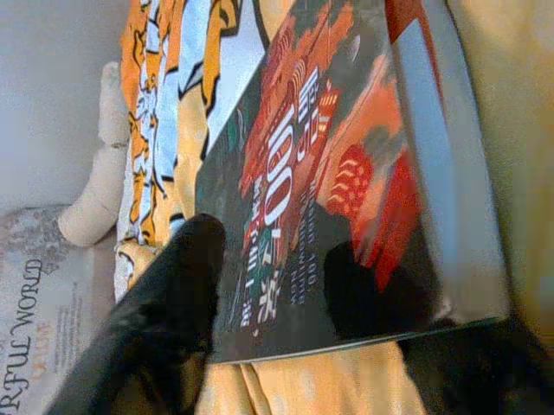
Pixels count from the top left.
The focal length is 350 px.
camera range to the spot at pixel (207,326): 71 mm
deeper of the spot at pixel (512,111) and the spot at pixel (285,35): The spot at pixel (285,35)
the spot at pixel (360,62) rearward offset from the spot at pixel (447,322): 39 mm
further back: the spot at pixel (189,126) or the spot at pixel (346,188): The spot at pixel (189,126)
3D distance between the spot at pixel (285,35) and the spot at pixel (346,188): 107 mm
